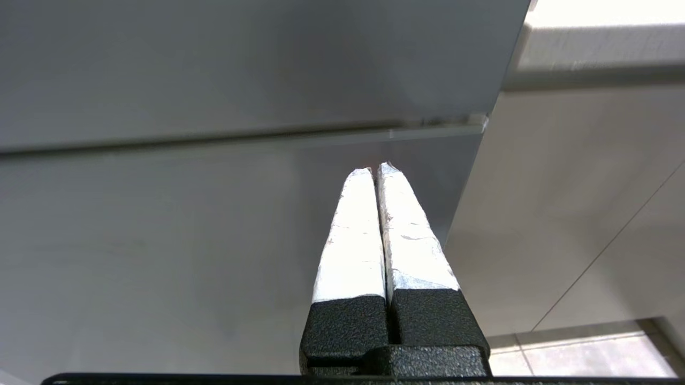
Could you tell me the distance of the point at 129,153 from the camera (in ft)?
0.82

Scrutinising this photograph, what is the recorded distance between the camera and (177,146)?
0.26 metres

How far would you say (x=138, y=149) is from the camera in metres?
0.25

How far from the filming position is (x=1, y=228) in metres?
0.28

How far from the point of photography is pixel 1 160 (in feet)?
0.79

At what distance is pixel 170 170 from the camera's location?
26.4cm

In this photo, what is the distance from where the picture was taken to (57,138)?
234mm

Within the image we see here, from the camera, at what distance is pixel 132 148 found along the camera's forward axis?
0.828 feet
